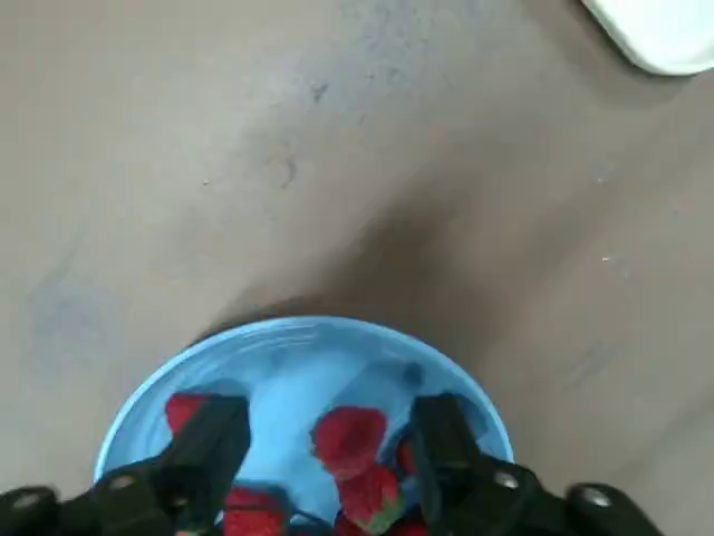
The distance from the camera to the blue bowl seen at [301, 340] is 202mm.
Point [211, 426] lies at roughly 117mm from the camera.
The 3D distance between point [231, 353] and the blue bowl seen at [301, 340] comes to 33mm.
